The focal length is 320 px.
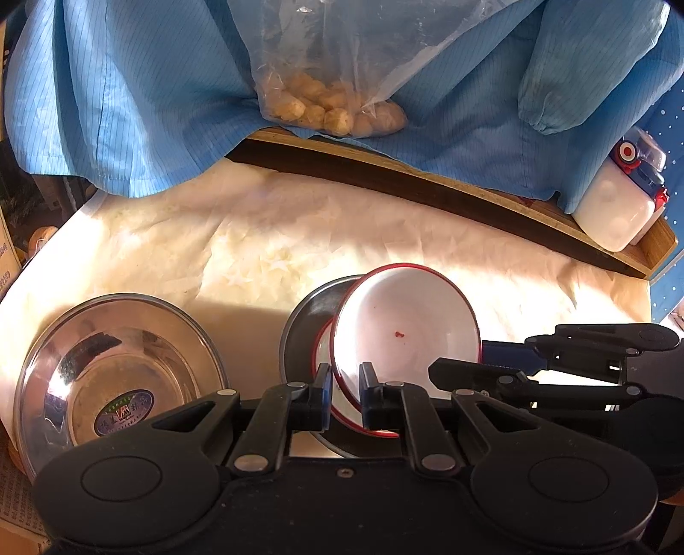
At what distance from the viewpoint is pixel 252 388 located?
200 mm

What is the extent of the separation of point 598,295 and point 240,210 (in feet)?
1.52

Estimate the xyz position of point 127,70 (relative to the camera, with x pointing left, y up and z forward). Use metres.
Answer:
(0.181, 0.187, 0.167)

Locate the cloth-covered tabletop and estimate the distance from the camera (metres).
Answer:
[299,239], 0.293 metres

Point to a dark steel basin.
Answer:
[306,320]

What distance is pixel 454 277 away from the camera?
30.6cm

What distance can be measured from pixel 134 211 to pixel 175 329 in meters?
0.17

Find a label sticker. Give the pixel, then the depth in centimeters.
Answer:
(125, 413), 16.1 centimeters

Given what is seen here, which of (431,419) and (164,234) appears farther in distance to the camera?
(164,234)

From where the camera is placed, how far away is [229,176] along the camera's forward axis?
318 mm

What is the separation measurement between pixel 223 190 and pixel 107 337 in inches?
7.86

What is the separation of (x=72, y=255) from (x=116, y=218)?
0.07 m

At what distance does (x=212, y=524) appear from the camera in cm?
4.1

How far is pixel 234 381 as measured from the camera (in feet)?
0.66

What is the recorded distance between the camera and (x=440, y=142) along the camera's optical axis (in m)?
0.33

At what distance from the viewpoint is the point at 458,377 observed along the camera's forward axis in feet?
0.44

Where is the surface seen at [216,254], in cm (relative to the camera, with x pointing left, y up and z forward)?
(11.2, 3.6, 26.2)

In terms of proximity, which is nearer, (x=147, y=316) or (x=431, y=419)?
(x=431, y=419)

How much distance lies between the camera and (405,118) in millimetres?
326

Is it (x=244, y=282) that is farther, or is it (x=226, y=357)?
(x=244, y=282)
